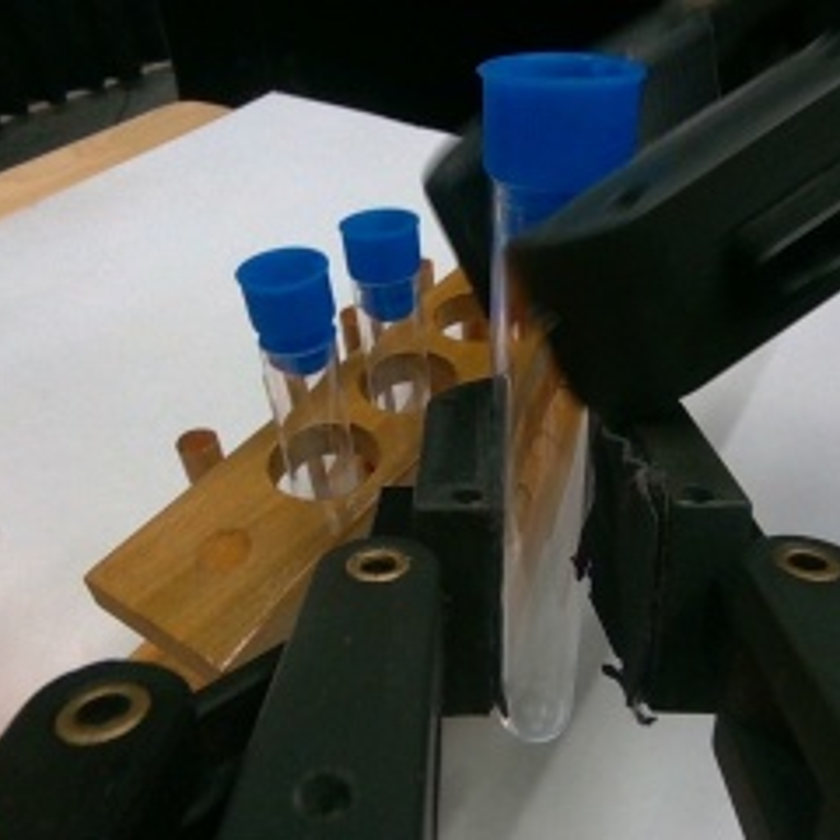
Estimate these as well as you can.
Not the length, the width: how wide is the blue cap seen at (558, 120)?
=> 1.4 centimeters.
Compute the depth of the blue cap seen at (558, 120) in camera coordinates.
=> 6.4 centimeters.
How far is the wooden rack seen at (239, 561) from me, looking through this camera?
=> 13.7 centimeters.
